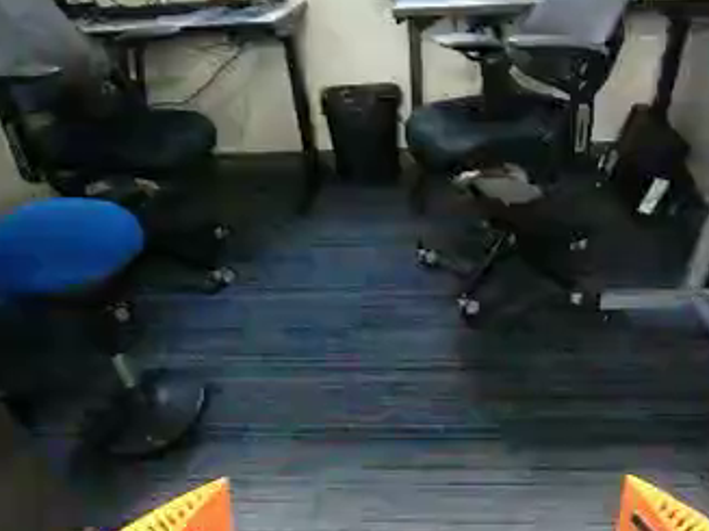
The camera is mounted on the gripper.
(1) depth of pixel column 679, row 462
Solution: about 1083 millimetres
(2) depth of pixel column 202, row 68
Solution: about 2867 millimetres
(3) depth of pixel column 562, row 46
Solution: about 1227 millimetres
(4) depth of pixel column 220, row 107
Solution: about 2951 millimetres
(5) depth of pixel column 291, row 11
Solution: about 2367 millimetres
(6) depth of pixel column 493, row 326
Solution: about 1626 millimetres
